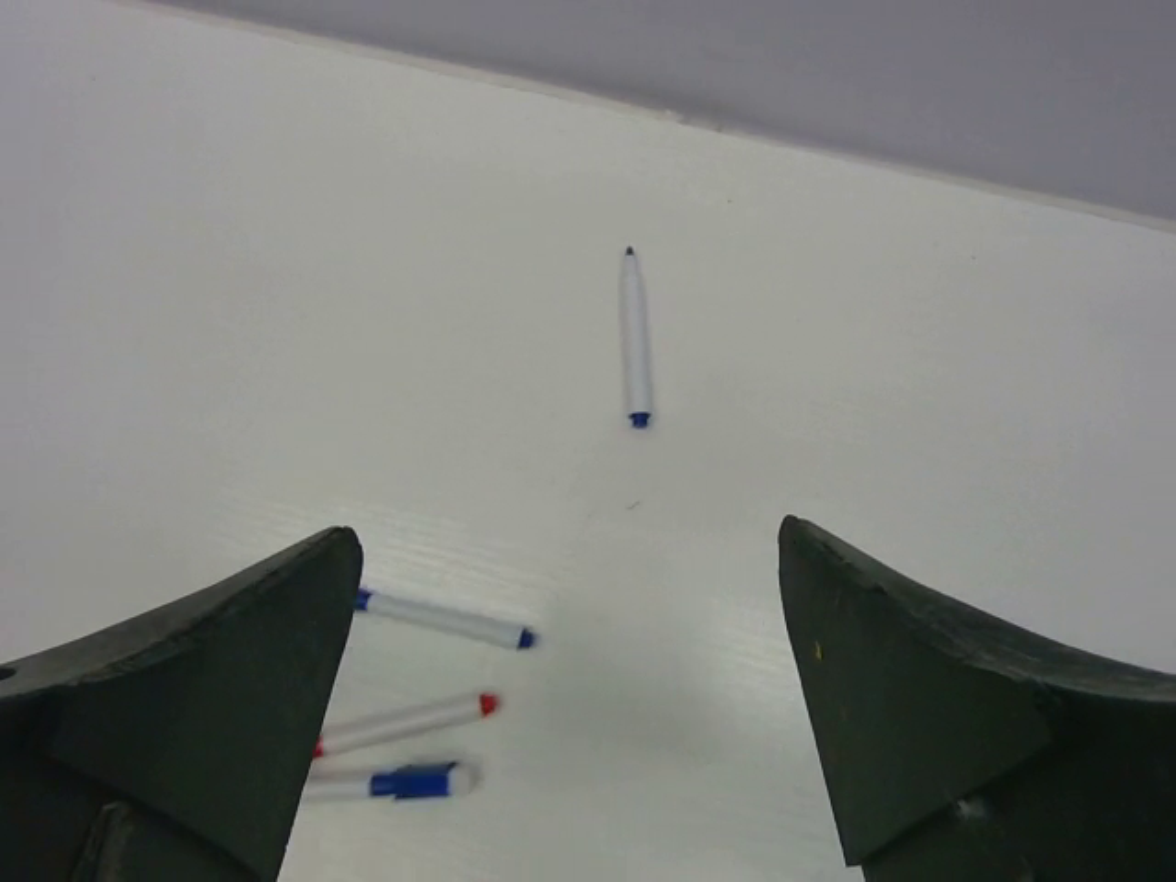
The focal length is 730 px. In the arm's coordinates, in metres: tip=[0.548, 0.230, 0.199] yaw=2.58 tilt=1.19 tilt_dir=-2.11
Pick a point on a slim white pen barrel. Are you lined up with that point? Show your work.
Slim white pen barrel: at (634, 313)
Spot straight below the gripper: (606, 612)
Offset right in the picture ≈ 0.016 m
Offset up in the picture ≈ 0.130 m
Picture right, in the arm's axes = (cos(yaw), sin(yaw)) = (cos(2.58), sin(2.58)) = (-0.846, 0.533)
Picture up, in the arm's axes = (-sin(yaw), cos(yaw)) = (-0.533, -0.846)
Move = offset right · picture right + offset up · picture up = 0.016 · (-0.846, 0.533) + 0.130 · (-0.533, -0.846) = (-0.083, -0.101) m
Goal = tip + move = (0.548, 0.230) + (-0.083, -0.101) = (0.465, 0.129) m
Length of the move = √((-0.083)² + (-0.101)²) = 0.131 m
Lined up (within 0.02 m)? 0.131 ≥ 0.02, so no
